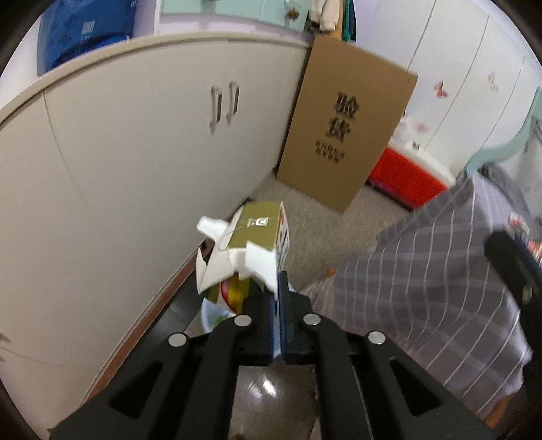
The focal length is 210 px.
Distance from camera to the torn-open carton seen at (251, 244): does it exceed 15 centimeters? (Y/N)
N

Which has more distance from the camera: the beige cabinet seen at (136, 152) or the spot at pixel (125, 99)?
the beige cabinet seen at (136, 152)

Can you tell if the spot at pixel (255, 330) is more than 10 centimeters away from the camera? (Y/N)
N

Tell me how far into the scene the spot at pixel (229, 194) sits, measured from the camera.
approximately 77.9 centimeters

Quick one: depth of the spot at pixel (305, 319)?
approximately 7.5 centimeters

